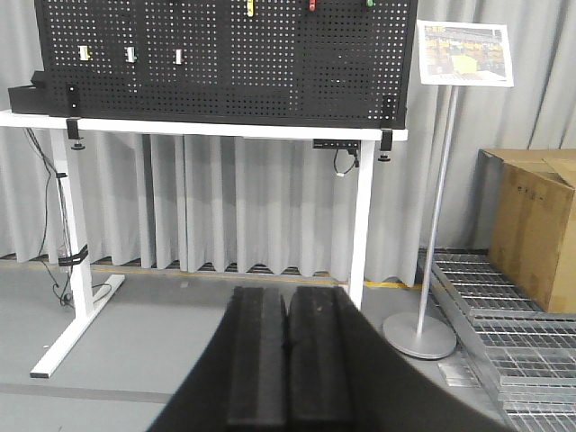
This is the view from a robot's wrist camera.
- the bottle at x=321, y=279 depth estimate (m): Can't see any bottle.
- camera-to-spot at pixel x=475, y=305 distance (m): 1.64
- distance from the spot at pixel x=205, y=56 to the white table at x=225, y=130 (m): 0.20
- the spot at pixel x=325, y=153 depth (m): 1.97
